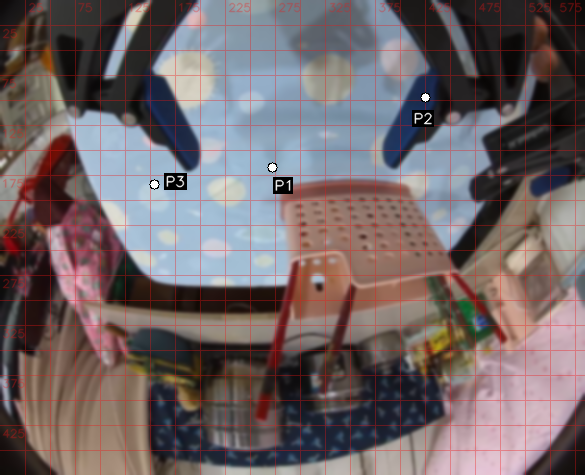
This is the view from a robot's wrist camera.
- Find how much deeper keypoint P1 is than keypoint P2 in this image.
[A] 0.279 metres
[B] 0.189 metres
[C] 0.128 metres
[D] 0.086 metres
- B
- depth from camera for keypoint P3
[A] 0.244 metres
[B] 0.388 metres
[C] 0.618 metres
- A
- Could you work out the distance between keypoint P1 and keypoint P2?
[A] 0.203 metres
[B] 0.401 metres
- A
